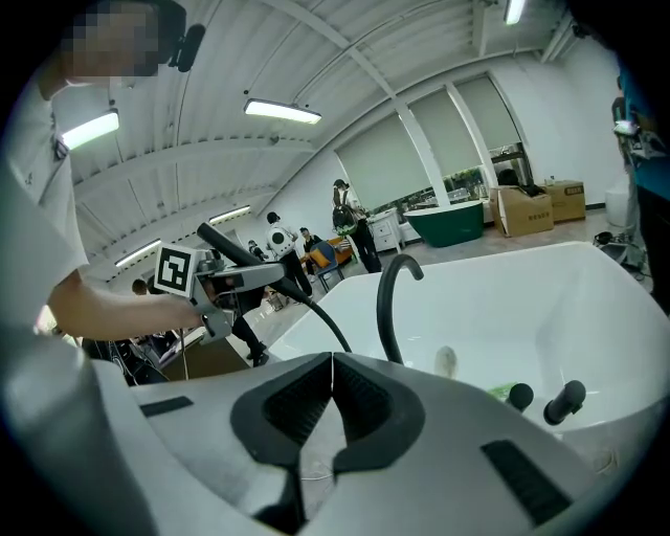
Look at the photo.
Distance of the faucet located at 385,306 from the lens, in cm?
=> 20 centimetres
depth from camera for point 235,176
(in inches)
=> 99 inches
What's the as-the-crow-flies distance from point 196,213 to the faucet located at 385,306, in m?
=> 3.90 metres
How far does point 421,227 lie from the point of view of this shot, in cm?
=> 217 centimetres
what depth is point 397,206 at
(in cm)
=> 295 centimetres
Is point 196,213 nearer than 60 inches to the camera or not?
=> no
